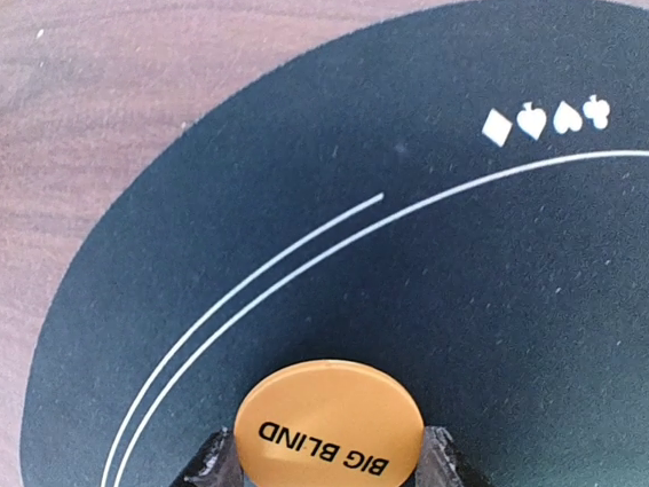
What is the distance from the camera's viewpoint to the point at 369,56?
0.313 feet

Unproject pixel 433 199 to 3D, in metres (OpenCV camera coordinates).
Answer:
(0.027, -0.011, 0.093)

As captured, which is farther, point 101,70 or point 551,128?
point 101,70

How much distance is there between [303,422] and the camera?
8.6 cm

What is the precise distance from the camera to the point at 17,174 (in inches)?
4.52

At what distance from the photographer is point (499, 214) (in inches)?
3.58

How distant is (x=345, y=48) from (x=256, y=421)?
0.323ft

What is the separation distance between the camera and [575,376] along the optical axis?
8.8cm

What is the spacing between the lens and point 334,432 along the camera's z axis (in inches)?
3.41

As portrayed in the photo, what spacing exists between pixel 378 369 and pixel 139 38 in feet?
0.414

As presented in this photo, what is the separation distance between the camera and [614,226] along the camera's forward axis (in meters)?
0.086

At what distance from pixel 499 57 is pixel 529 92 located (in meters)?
0.012

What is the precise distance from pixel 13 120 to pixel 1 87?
0.023 metres

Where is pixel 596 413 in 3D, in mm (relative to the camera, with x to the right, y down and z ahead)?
(79, 49, 86)

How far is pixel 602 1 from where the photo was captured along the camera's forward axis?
8.5 cm

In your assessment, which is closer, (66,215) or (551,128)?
(551,128)

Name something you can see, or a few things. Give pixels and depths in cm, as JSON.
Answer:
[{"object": "orange disc", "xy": [327, 433], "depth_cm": 8.7}]
